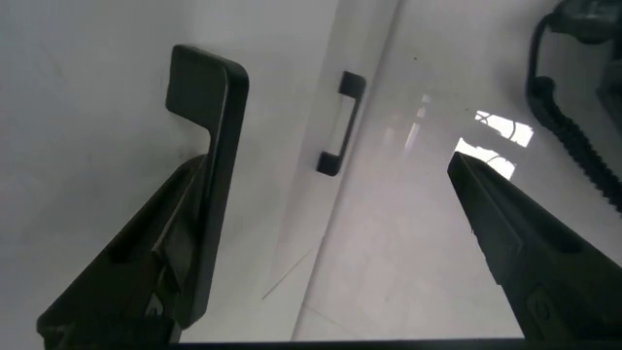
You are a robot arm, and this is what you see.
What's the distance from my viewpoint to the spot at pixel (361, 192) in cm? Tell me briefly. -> 52.1cm, roughly.
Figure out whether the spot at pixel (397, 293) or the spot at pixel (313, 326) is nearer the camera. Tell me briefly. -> The closer one is the spot at pixel (397, 293).
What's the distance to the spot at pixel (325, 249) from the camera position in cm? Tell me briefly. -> Looks like 57.6cm.
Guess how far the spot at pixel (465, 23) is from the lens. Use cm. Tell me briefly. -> 41.5cm.
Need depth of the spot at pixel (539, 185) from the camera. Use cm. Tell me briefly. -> Around 42.0cm.
